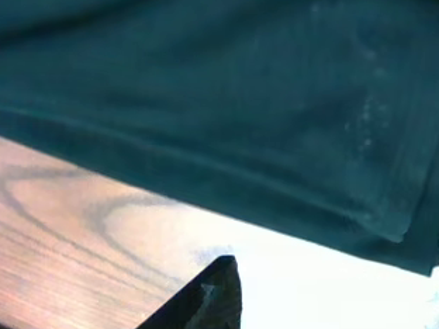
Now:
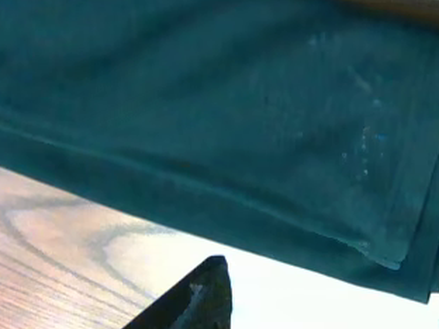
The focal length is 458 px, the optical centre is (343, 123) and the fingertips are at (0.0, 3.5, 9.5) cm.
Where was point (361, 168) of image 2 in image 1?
[363, 139]
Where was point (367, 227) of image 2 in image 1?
[370, 199]
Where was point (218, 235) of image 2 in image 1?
[218, 206]
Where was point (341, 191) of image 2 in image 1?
[342, 163]
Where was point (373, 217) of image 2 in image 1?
[376, 189]
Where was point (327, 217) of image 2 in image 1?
[328, 189]
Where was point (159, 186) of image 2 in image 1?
[158, 158]
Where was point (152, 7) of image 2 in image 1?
out of view
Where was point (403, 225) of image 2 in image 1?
[406, 198]
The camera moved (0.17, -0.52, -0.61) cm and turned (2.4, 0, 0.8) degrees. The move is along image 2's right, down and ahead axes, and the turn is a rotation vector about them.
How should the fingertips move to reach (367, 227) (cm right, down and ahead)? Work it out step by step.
In image 1: (370, 199)
Lens distortion: small
Corrected for the turn = (370, 199) rotated by (-2.4, 0, -0.8) degrees = (371, 218)
Disparity in y = 218 - 227 = -9 px, too small to triangulate
Depth ≈ 24.8 cm
Right of the camera = (x - centre x) * depth / focal length = (367 - 343) * 24.8 / 458 = 1.3 cm
Down from the camera = (y - centre y) * depth / focal length = (227 - 123) * 24.8 / 458 = 5.6 cm
Offset = (right, down, depth) - fingertips = (1.3, 5.6, 24.8) - (0.0, 3.5, 9.5) = (1.3, 2.1, 15.3) cm
Between the fingers? no
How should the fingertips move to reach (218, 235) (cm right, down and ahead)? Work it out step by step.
In image 1: (218, 206)
Lens distortion: small
Corrected for the turn = (218, 206) rotated by (-2.4, 0, -0.8) degrees = (218, 228)
Disparity in y = 228 - 235 = -7 px, too small to triangulate
Depth ≈ 29.4 cm
Right of the camera = (x - centre x) * depth / focal length = (218 - 343) * 29.4 / 458 = -8.0 cm
Down from the camera = (y - centre y) * depth / focal length = (235 - 123) * 29.4 / 458 = 7.2 cm
Offset = (right, down, depth) - fingertips = (-8.0, 7.2, 29.4) - (0.0, 3.5, 9.5) = (-8.0, 3.7, 19.9) cm
Between the fingers? no
